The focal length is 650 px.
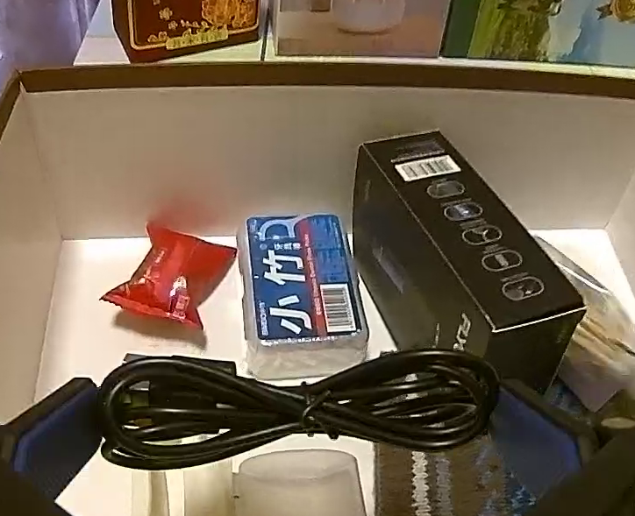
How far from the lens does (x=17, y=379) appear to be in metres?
0.272

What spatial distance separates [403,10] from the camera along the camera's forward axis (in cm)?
47.9

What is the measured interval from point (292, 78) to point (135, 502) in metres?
0.205

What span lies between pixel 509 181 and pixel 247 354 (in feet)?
0.568

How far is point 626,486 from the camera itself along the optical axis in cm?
7.7

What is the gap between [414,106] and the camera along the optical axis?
12.15 inches

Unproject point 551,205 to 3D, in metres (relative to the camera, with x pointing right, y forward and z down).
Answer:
(0.140, 0.373, -0.031)

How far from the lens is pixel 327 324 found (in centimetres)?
30.3

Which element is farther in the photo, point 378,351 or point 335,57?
point 335,57

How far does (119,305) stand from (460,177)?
6.77 inches

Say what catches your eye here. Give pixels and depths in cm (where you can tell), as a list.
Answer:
- red packet (165, 278): 31.6 cm
- coiled black cable (226, 400)
- blue pack (305, 286): 31.5 cm

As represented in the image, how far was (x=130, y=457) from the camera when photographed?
14.0 cm

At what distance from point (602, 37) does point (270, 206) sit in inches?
14.20

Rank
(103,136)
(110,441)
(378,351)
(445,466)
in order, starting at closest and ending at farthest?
(110,441) → (445,466) → (103,136) → (378,351)

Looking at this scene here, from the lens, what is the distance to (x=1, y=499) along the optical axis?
0.237 feet

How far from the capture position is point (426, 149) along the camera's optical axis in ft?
1.015

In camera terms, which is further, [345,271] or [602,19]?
[602,19]

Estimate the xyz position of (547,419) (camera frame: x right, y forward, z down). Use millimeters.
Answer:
(44, 117, 31)
